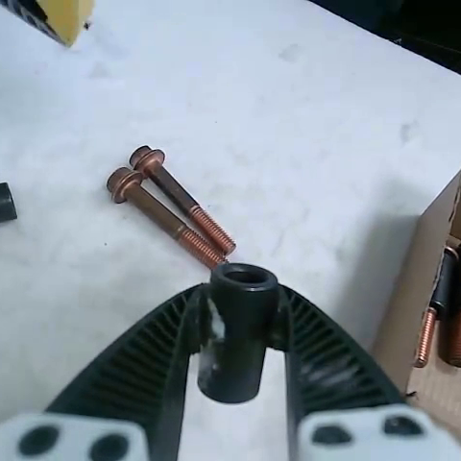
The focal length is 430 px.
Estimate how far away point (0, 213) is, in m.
0.196
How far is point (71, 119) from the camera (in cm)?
25.6
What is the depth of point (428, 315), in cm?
21.5
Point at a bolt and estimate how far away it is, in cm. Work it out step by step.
Pixel: (146, 160)
Edges: (136, 149), (233, 240)
Span in pixels = sqrt((233 - 136)^2 + (240 - 149)^2) = 133 px
Physical span: about 7.2 cm
Depth = focal length * physical span / span in pixels = 430 * 7.2 / 133 = 23.3 cm
